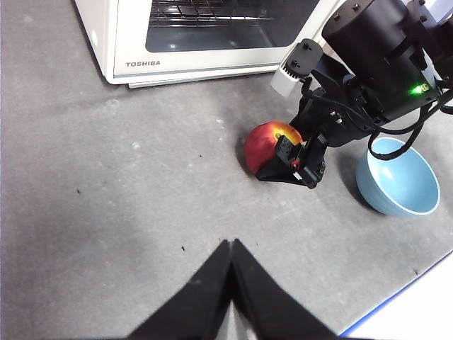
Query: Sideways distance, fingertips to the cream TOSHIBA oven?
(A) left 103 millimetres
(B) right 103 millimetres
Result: A
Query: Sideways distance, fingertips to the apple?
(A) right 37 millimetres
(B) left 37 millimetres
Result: A
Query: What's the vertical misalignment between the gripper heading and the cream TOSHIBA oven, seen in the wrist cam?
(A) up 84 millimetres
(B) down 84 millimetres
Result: A
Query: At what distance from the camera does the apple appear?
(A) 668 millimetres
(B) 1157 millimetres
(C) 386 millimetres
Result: C
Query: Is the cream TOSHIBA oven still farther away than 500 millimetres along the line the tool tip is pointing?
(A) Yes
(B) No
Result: B
